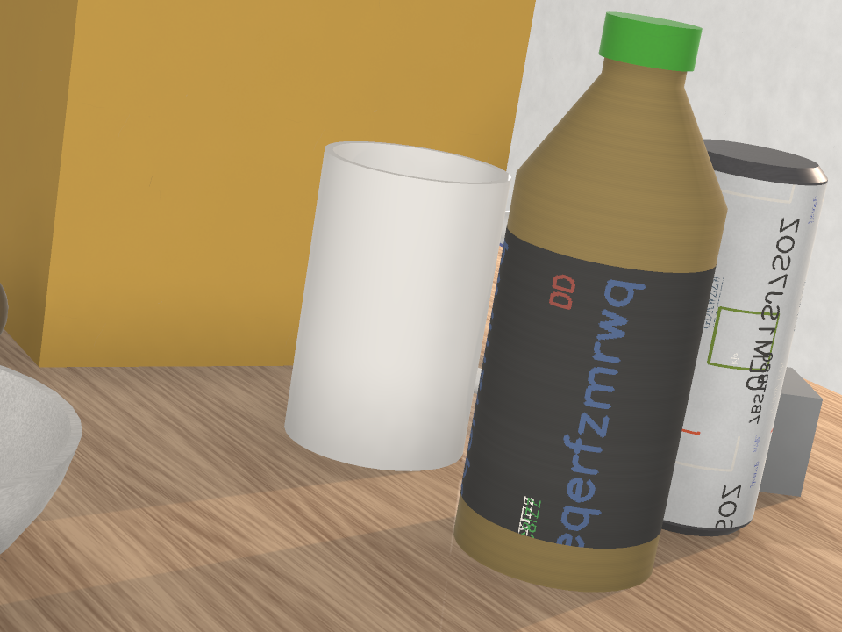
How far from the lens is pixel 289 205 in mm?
702

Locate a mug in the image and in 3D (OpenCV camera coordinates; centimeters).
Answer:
(396, 305), at (-0.9, -0.4, 60.4)

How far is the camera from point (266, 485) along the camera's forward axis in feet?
1.92

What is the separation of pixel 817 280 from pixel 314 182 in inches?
145.53

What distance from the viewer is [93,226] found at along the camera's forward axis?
66.3cm

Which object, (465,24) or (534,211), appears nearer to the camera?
(534,211)

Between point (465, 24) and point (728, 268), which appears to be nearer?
point (728, 268)

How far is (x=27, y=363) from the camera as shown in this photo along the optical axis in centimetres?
67.2

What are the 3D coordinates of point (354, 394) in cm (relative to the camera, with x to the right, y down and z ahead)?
(-2.4, 2.8, 61.4)

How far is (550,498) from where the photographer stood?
0.53m

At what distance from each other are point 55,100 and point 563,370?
0.809 feet

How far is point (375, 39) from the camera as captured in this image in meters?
0.70

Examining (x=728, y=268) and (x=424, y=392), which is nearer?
(x=728, y=268)

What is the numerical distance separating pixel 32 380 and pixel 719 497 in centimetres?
24.2

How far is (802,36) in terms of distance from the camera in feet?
14.14

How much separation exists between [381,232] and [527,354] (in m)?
0.09

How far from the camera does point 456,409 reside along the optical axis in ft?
2.06

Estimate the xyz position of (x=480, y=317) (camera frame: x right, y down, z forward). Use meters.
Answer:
(0.022, 0.000, 0.625)
